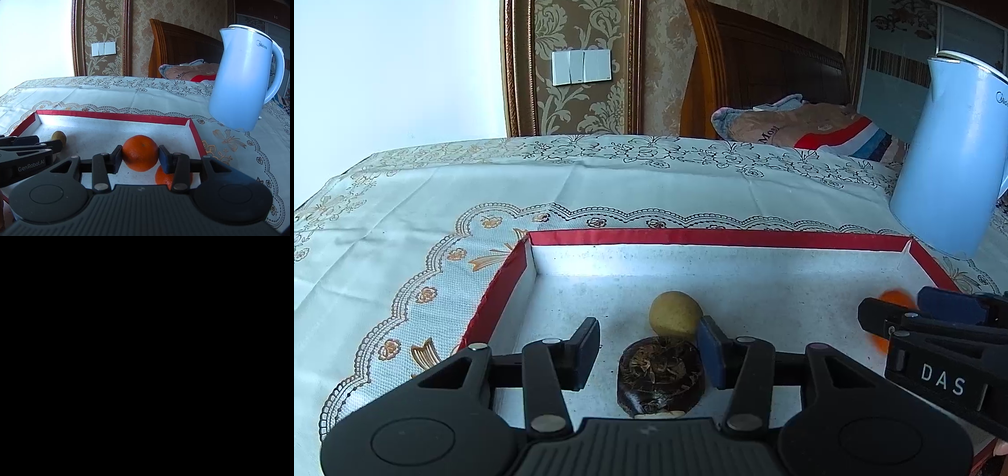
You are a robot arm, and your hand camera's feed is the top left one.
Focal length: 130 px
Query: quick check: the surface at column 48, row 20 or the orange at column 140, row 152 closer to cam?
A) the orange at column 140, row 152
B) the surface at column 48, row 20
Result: A)
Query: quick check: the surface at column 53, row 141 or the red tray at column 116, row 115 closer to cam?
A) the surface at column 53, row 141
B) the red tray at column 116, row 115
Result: A)
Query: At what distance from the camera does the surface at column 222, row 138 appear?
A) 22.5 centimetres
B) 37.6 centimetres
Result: A)
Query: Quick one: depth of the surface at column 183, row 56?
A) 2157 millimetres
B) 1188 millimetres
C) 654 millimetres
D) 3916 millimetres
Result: B)
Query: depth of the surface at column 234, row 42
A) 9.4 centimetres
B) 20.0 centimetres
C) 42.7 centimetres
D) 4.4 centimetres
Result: B)
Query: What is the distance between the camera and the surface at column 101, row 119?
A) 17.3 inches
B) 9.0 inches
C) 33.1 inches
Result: B)
